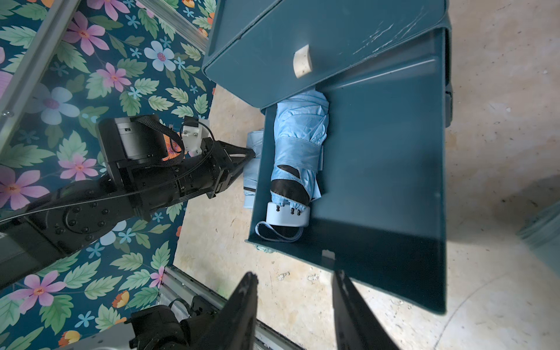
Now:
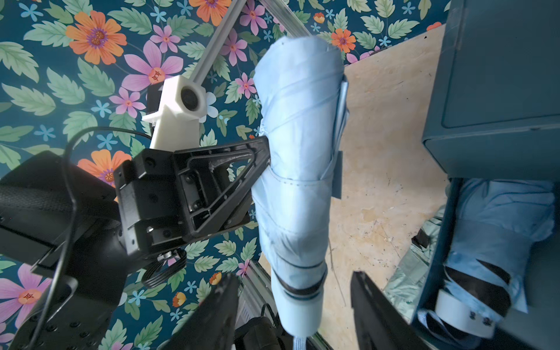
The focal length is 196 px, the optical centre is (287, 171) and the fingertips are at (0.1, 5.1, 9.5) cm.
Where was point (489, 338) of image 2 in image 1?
[305, 225]
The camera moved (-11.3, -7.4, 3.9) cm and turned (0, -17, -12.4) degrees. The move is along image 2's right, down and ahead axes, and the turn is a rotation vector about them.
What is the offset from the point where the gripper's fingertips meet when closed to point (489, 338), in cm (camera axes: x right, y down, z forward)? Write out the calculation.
Match in image 1: (305, 225)
Lens distortion: small
Without the rotation = (305, 225) rotated by (0, 17, 12.4) degrees = (353, 238)
Shift in x = 353 − 489 = -136 px
Pixels from centre = 353 − 287 = 66 px
Depth = (focal length × move right − pixels from centre × move ahead) / shift = (196 × (-11.3) − 66 × 3.9) / (-136) = (-2214.8 − 257.4) / (-136) = -2472.2 / (-136) = 18.2 cm
Right of the camera ≈ 18.8 cm
Down from the camera ≈ 14.6 cm
Offset = (right, down, depth) − fingertips = (18.8, 14.6, 18.2) − (0.1, 5.1, 9.5) = (18.7, 9.5, 8.7) cm
Would the fingertips close on that exact spot? no
